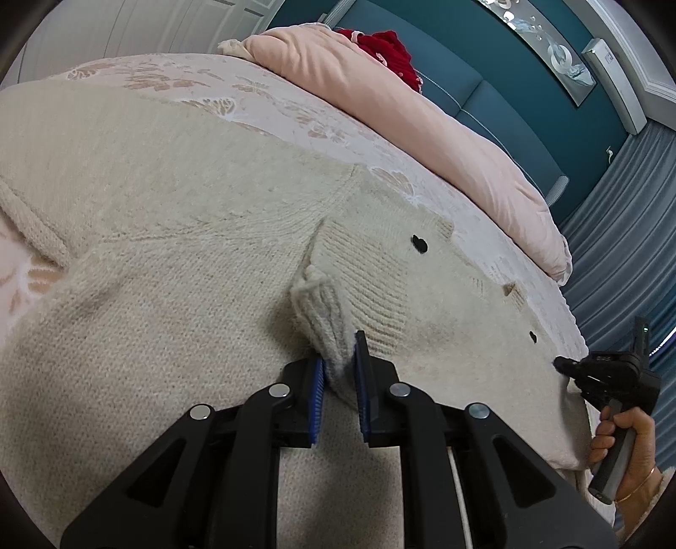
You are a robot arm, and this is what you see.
I need to know which of the spot at pixel x=356, y=194 and the spot at pixel x=249, y=204 is farther from the camera.
the spot at pixel x=356, y=194

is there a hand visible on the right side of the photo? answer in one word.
yes

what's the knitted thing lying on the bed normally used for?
it's a piece of clothing worn to keep warm.

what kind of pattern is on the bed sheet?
the sheet has a pale floral pattern with pinkish-brown flowers and leaves.

Can you tell how far the spot at pixel x=474, y=197 is from the camera? Give it in centimeters. Roughly is fine.
about 72 centimeters

What's the distance to the spot at pixel x=287, y=124 from the camera position? Give it in centimeters. Roughly is fine.
about 27 centimeters

Which one is more in the foreground, the spot at pixel x=445, y=419 or the cream knitted sweater near x=178, y=237?
the spot at pixel x=445, y=419

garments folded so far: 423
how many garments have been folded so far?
423 garments have been folded so far.

